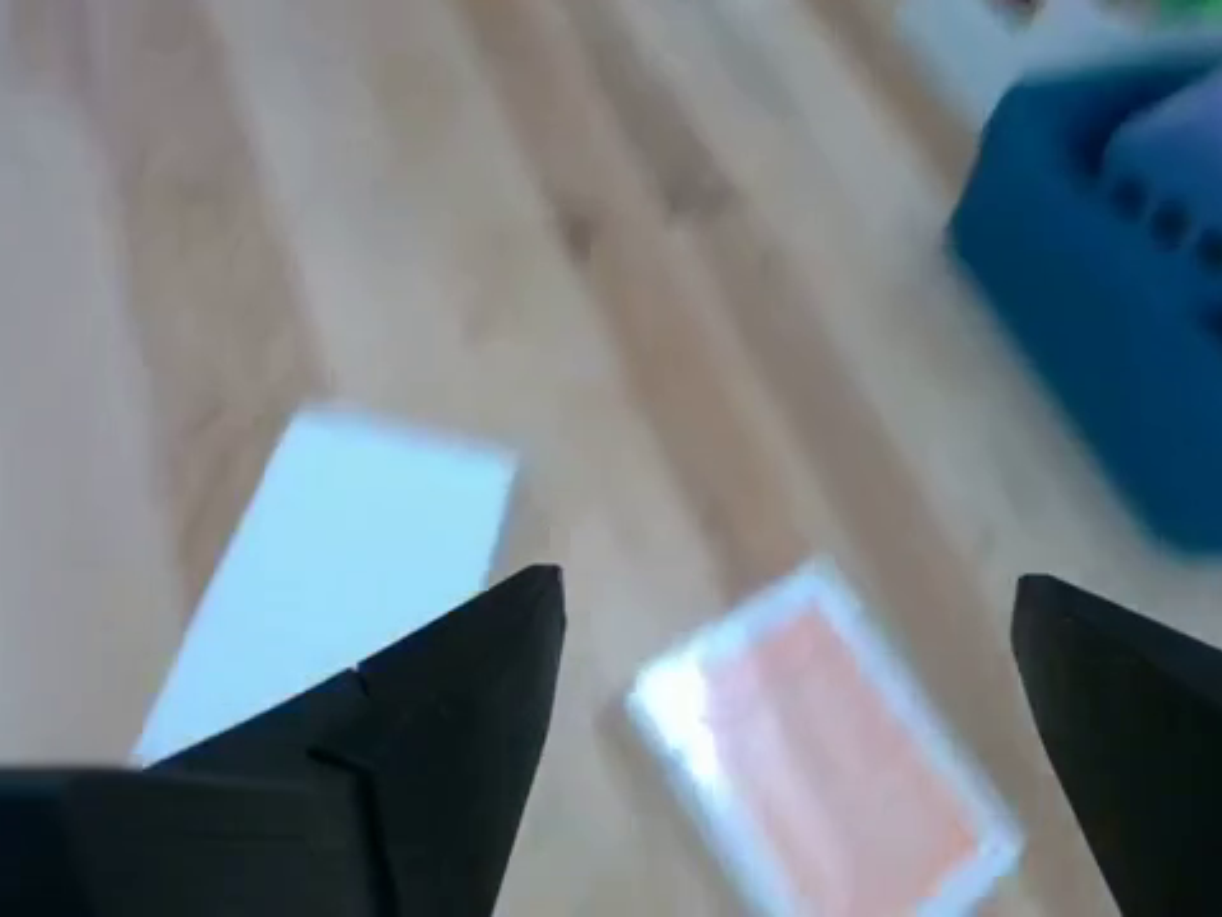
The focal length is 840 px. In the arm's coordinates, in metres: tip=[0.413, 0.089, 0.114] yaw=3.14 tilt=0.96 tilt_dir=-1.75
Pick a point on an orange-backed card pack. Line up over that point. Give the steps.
Orange-backed card pack: at (856, 818)
Going straight down, the gripper lands at: (637, 801)
Gap right in the picture ≈ 0.052 m
Gap up in the picture ≈ -0.005 m
Picture right, in the arm's axes = (cos(yaw), sin(yaw)) = (cos(3.14), sin(3.14)) = (-1.000, 0.002)
Picture up, in the arm's axes = (-sin(yaw), cos(yaw)) = (-0.002, -1.000)
Move = gap right × picture right + gap up × picture up = 0.052 × (-1.000, 0.002) + (-0.005) × (-0.002, -1.000) = (-0.052, 0.005) m
New position = tip + move = (0.413, 0.089) + (-0.052, 0.005) = (0.361, 0.094) m
Length of the move = √((-0.052)² + 0.005²) = 0.052 m
Already lined up (within 0.02 m)? 0.052 ≥ 0.02, so no
